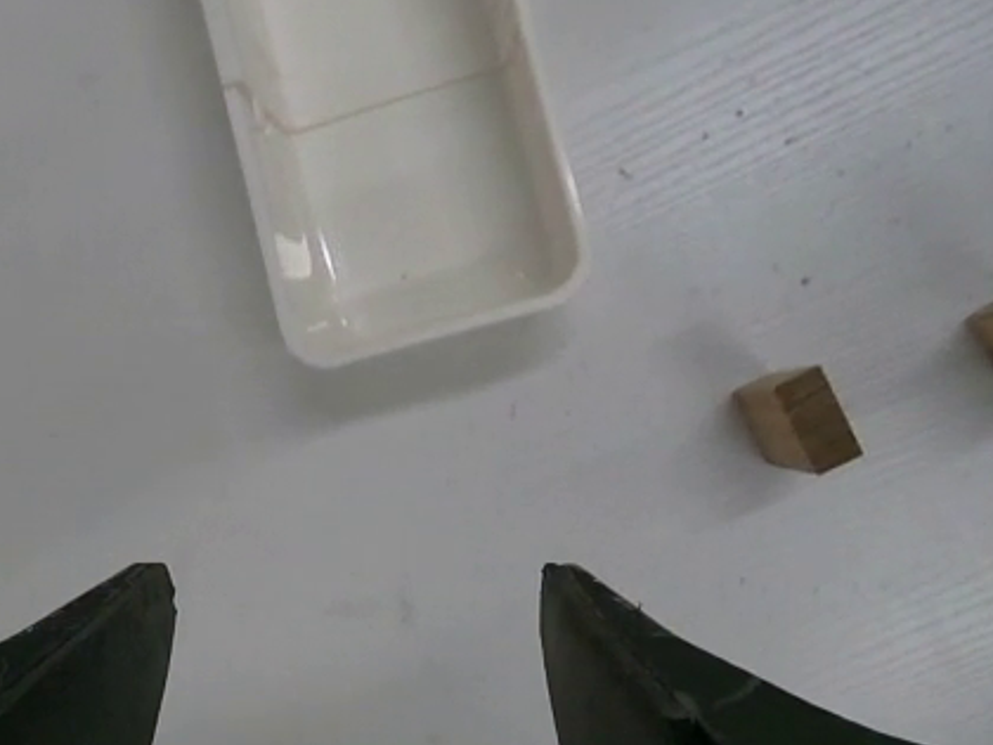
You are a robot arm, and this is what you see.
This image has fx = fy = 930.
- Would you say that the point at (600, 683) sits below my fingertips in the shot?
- yes
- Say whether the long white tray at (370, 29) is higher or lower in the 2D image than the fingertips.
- higher
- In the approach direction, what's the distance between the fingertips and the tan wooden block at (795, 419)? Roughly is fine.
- approximately 102 millimetres
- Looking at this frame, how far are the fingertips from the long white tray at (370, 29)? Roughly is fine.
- approximately 261 millimetres
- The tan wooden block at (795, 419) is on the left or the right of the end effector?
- right
